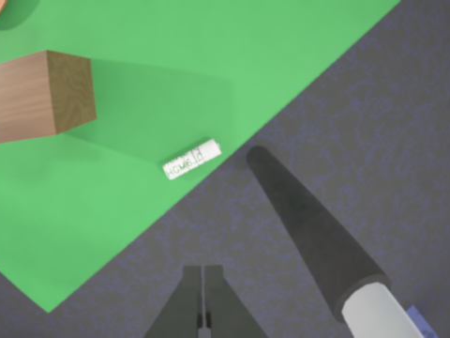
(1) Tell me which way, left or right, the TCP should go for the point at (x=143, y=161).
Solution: left
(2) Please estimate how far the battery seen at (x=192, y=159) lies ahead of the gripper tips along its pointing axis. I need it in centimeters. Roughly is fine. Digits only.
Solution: 13
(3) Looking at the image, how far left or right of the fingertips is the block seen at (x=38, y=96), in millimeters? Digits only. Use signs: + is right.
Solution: -104
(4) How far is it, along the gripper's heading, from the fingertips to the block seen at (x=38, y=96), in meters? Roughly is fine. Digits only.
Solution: 0.06
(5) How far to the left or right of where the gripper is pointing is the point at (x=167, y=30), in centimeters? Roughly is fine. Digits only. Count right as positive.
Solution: -3
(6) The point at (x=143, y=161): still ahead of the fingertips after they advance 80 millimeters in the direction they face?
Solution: Yes
